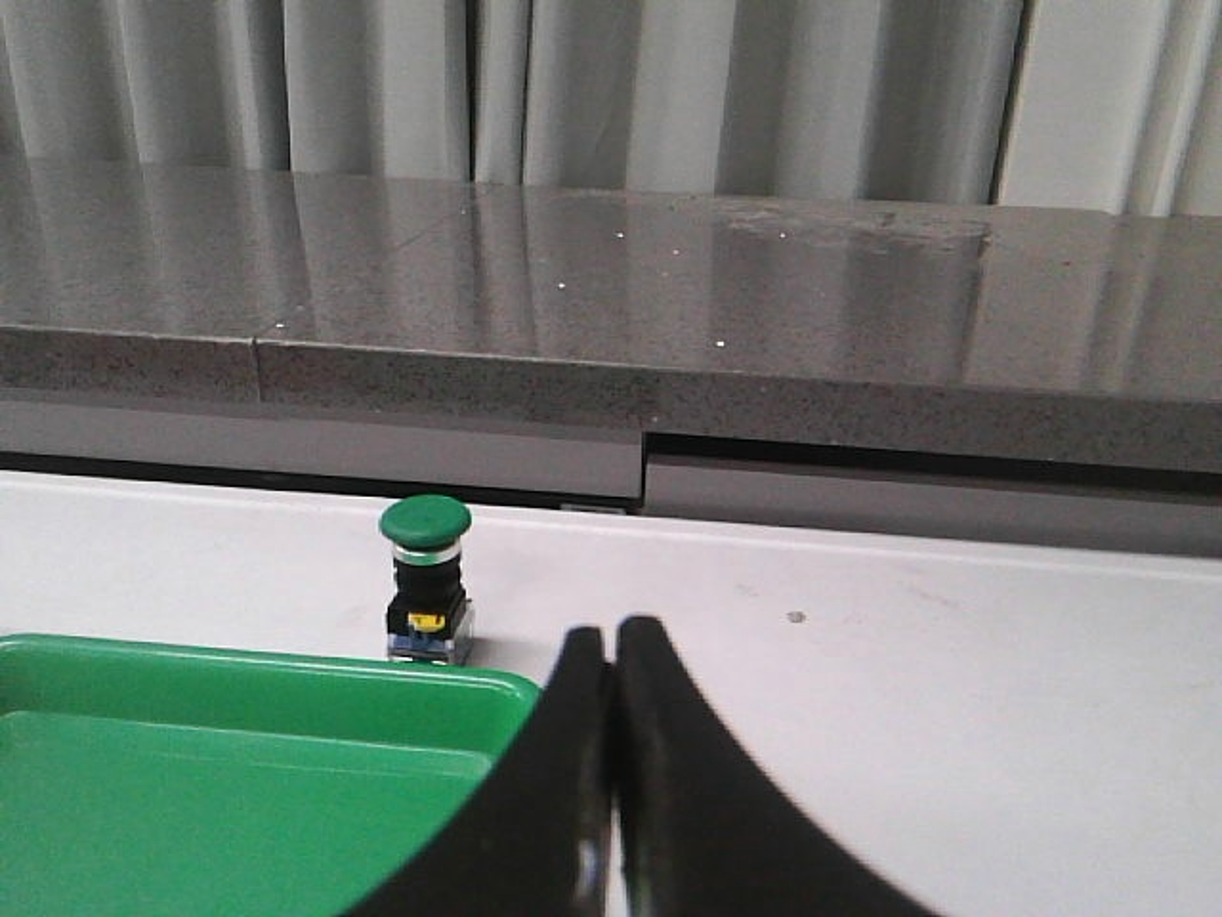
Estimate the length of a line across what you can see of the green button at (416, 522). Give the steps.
Actual span ~ 3.7 cm
Edge pixels: (380, 522), (470, 522)
Span in the image = 470 - 380 = 90 px
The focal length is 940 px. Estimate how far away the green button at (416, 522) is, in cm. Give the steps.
Depth = focal length * actual span / span in the image = 940 * 3.7 / 90 = 38.6 cm
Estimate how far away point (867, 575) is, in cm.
50.8
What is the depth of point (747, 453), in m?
0.55
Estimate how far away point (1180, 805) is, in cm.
36.7
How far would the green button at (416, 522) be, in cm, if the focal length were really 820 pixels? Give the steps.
Depth = focal length * actual span / span in the image = 820 * 3.7 / 90 = 33.7 cm
